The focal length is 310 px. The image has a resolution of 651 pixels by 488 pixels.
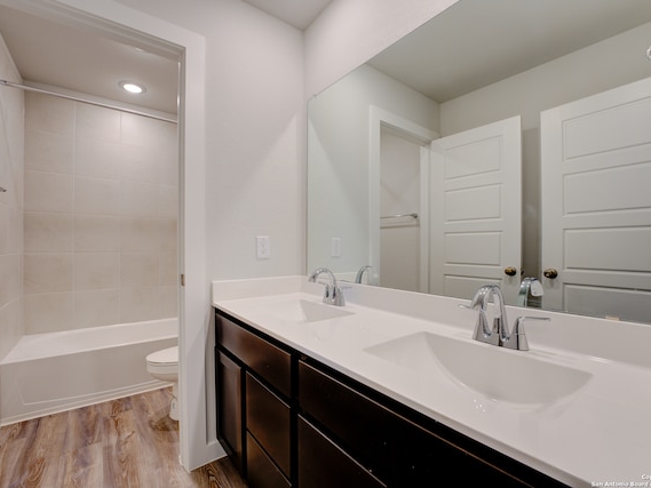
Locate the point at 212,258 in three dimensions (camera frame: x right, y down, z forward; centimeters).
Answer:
(-56, 7, 153)

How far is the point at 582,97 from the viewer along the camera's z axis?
32.9 inches

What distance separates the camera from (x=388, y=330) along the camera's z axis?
1043 millimetres

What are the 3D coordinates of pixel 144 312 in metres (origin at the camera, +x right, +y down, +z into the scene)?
(-1.66, 0.63, 2.83)

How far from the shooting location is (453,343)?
0.92 meters

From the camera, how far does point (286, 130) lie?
1788 millimetres

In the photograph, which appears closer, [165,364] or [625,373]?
[625,373]

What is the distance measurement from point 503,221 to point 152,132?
10.0 feet

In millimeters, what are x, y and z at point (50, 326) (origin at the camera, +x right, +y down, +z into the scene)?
(-2170, 651, 2429)

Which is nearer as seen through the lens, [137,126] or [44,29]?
[44,29]

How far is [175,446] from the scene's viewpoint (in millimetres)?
1672

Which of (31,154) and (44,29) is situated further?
(31,154)

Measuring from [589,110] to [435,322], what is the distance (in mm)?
770

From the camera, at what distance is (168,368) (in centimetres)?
187

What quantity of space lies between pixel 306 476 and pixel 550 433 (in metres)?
0.69

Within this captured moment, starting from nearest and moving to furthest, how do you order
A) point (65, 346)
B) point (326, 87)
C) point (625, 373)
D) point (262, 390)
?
point (625, 373)
point (262, 390)
point (326, 87)
point (65, 346)

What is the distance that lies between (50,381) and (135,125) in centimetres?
212

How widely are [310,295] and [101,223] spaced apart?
6.96 ft

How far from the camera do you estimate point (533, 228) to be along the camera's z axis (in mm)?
938

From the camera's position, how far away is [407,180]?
1337mm

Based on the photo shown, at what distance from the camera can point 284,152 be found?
1.78 metres

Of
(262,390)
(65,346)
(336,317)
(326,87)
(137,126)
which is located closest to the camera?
(262,390)

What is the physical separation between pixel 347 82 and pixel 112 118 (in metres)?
2.28
